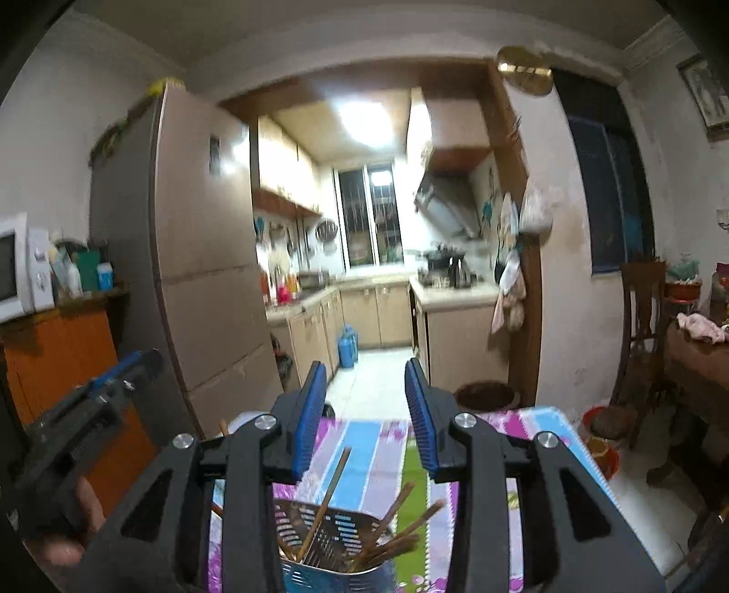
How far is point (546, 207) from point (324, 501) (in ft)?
4.574

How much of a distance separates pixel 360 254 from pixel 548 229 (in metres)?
2.590

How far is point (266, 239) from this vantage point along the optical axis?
253.9 centimetres

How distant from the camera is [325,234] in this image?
338.3 centimetres

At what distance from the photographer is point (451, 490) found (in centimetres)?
35.1

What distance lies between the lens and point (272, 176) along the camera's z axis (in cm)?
188.2

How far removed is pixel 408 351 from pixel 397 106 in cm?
245.5

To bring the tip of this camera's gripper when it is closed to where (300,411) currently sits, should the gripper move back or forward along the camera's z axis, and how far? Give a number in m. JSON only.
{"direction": "back", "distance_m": 0.046}

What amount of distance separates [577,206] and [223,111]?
5.706ft

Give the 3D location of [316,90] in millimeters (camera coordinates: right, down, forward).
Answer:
(-280, -1195, 1233)

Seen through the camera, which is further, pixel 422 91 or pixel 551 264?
pixel 422 91

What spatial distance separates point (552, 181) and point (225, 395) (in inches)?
67.74

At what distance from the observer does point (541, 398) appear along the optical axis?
1270 mm

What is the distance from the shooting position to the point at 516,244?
1.242m

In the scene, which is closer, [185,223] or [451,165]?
[185,223]

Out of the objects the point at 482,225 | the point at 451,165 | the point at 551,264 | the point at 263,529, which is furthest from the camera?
the point at 482,225

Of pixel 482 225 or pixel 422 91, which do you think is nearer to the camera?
pixel 422 91

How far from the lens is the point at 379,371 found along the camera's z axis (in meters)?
2.594

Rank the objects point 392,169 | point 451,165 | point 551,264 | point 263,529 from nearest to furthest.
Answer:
point 263,529 < point 551,264 < point 451,165 < point 392,169

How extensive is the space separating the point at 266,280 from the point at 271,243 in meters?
0.596

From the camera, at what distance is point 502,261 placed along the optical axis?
61.24 inches

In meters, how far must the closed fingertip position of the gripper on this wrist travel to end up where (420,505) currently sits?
0.347

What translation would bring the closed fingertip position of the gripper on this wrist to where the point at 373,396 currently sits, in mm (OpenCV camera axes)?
(54, 710, 1999)

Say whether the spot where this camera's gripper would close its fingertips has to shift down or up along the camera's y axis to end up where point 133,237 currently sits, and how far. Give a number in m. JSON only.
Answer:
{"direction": "up", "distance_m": 0.247}

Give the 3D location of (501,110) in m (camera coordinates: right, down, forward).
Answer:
(0.694, -0.980, 1.060)

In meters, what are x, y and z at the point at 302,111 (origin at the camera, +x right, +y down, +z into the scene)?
(-0.523, -1.549, 1.858)

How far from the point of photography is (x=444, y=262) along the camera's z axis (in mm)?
2016
